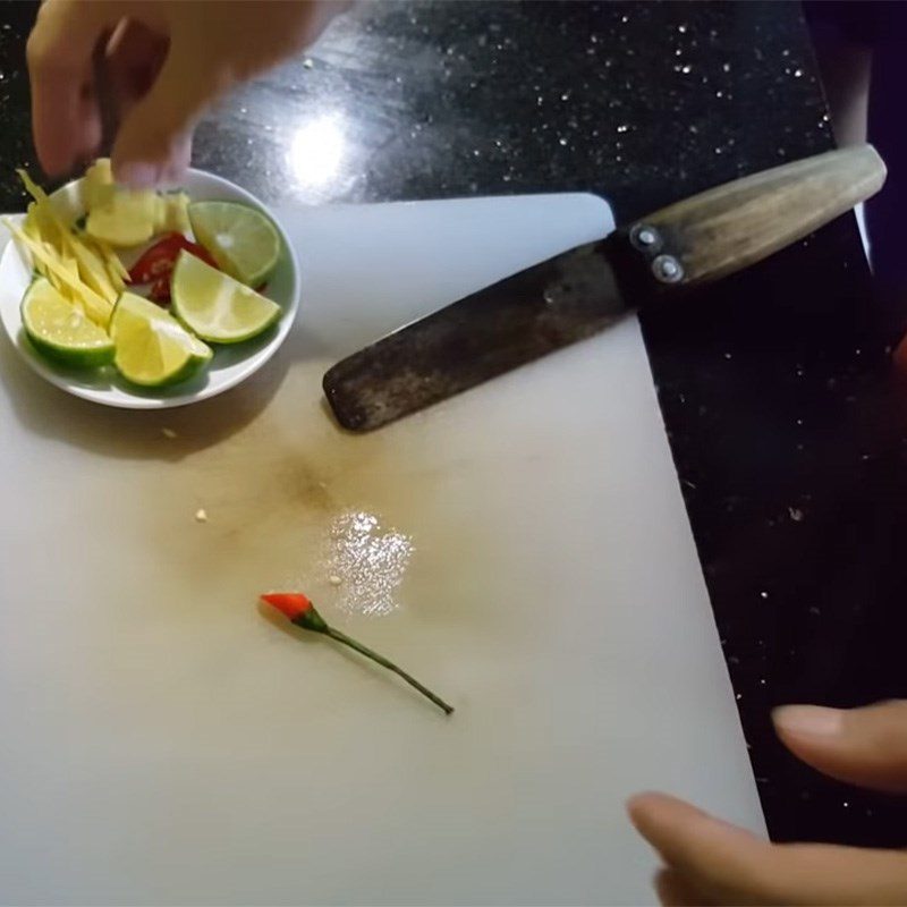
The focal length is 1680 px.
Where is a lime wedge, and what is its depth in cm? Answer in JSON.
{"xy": [218, 303], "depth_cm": 68.6}
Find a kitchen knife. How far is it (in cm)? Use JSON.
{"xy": [595, 286], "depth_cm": 72.9}
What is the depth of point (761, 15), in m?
0.835
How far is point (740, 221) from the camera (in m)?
0.747
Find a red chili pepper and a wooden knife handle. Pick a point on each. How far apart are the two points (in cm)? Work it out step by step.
Red chili pepper: pixel (318, 624), depth ≈ 65.3 cm
Wooden knife handle: pixel (749, 218), depth ≈ 74.8 cm
Gap in the image plane ≈ 25.1 cm
Depth gap = 74.8 - 65.3 = 9.5 cm
Straight-line distance = sqrt(gap in the image plane^2 + depth gap^2) = sqrt(25.1^2 + 9.5^2) = 26.8 cm
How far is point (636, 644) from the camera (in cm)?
67.3
